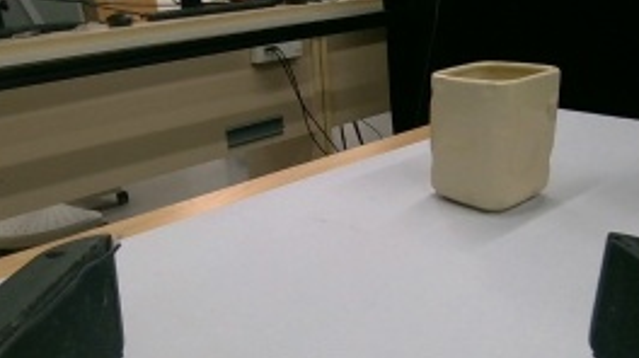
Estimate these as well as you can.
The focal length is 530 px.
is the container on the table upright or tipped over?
upright

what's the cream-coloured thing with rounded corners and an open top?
a squarish cup

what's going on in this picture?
a cream, squarish cup sits on a white-topped table between two dark gripper fingers, with another desk and some cables in the background.

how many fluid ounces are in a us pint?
there are 16 us fluid ounces in a us pint.

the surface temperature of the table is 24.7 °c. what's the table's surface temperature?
the table's surface temperature is 24.7 °c.

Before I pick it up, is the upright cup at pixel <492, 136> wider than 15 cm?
no

